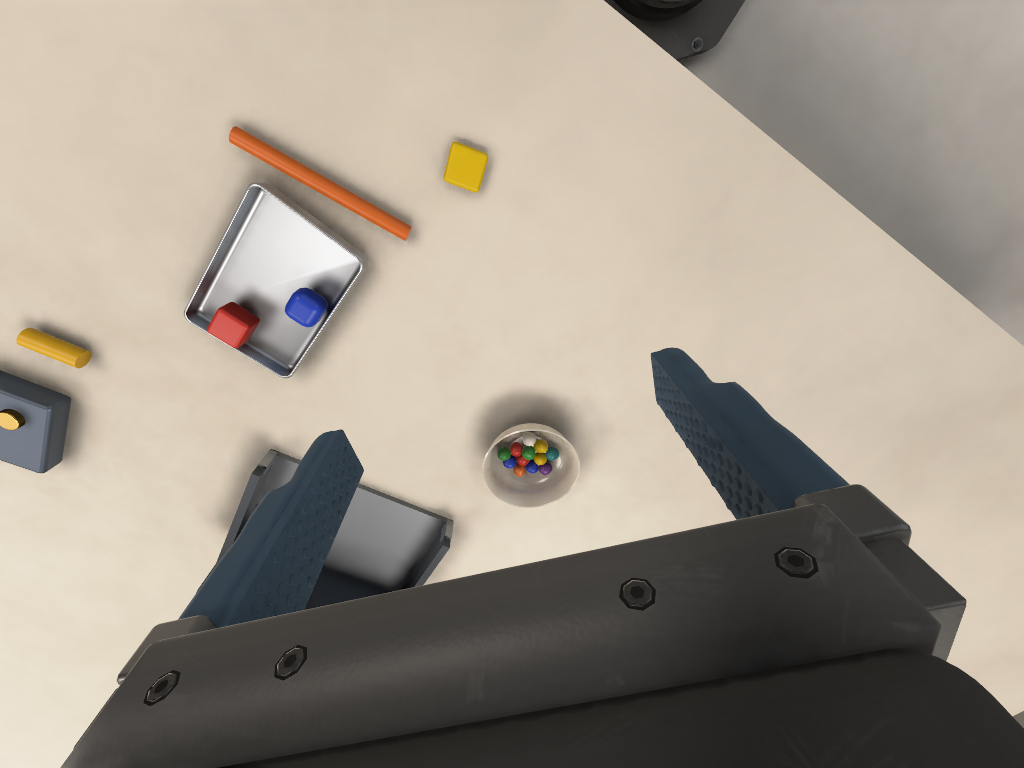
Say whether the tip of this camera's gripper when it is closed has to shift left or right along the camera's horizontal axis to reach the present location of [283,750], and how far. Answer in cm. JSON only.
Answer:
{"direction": "left", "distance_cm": 2.3}

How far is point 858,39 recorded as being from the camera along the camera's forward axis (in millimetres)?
1010

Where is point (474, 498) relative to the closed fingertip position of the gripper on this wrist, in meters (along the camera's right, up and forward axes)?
(-0.048, -0.149, 0.444)

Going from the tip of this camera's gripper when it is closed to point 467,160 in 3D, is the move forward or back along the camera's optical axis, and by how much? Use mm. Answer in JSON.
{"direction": "forward", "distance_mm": 245}

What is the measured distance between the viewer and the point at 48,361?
485mm

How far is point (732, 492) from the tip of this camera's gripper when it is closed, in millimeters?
79

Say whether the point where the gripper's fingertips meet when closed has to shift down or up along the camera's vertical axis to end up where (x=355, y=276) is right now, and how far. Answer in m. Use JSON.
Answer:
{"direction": "up", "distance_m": 0.120}

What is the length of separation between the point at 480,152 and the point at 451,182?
0.038m

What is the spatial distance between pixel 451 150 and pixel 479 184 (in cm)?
3.8

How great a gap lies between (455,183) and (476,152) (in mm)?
33

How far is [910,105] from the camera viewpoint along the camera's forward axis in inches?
42.33

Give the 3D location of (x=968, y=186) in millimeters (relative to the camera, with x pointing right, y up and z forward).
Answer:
(1245, 539, 1167)

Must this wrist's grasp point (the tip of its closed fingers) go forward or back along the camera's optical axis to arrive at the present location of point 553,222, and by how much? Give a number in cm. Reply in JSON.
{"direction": "forward", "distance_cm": 28.2}

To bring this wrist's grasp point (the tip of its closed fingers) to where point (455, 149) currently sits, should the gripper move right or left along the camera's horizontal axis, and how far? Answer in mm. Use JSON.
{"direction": "left", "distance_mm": 47}

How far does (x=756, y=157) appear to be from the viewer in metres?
0.415

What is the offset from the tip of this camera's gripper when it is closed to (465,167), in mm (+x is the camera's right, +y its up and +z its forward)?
(-39, 214, 247)

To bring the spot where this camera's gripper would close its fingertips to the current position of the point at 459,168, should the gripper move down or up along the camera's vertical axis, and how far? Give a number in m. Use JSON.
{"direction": "up", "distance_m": 0.213}

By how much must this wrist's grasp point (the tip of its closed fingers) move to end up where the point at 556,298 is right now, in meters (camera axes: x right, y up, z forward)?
(0.054, 0.105, 0.318)

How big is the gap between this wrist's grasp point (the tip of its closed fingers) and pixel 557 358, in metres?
0.358

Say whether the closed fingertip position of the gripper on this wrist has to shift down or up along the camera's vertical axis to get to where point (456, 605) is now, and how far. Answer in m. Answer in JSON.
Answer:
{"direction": "down", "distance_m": 0.022}
